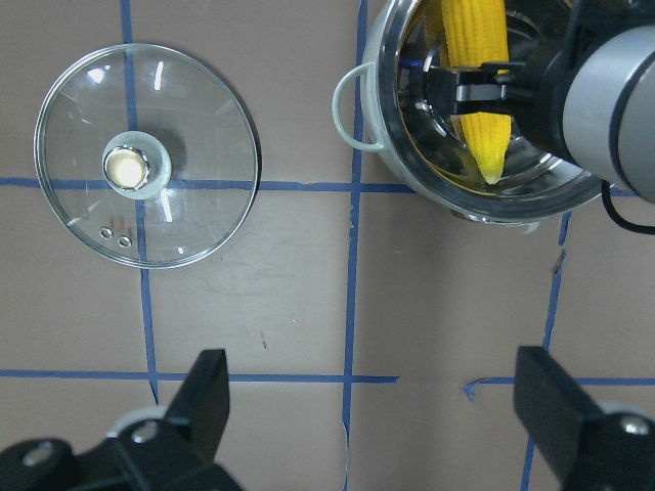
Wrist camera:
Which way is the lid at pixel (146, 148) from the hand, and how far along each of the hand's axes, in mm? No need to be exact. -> Approximately 206 mm to the left, 66 mm up and 329 mm forward.
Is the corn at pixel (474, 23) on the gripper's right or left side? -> Right.
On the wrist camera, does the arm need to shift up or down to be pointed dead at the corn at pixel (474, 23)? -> Shift up, then it points at the corn at pixel (474, 23).
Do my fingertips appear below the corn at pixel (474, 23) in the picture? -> Yes.
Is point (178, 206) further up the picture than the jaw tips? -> Yes.
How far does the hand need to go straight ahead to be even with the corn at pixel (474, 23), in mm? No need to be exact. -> 285 mm from the fingertips.
